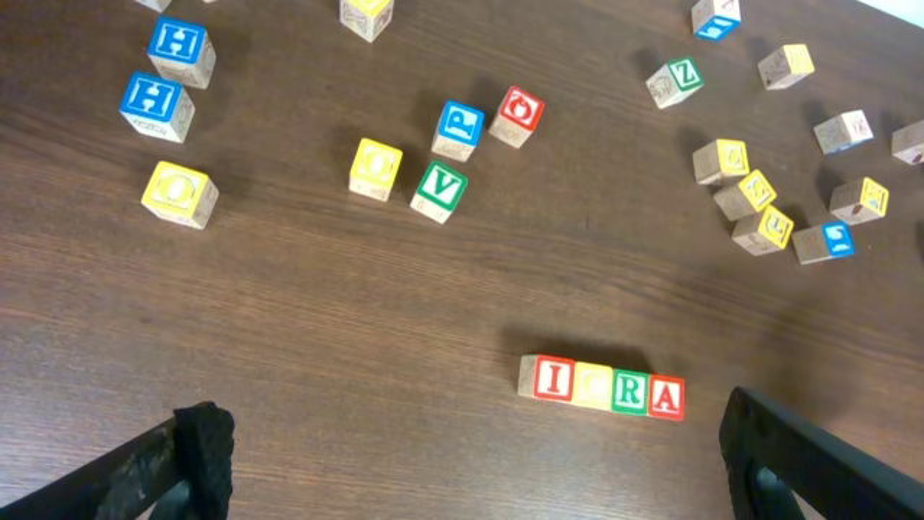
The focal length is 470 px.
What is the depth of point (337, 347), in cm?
32.6
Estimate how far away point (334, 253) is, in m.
0.34
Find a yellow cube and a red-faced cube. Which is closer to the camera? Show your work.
Yellow cube: pixel (377, 161), depth ≈ 32.9 cm
Red-faced cube: pixel (521, 109), depth ≈ 36.6 cm
Comparison: 32.9 < 36.6
Closer: yellow cube
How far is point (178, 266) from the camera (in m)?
0.31
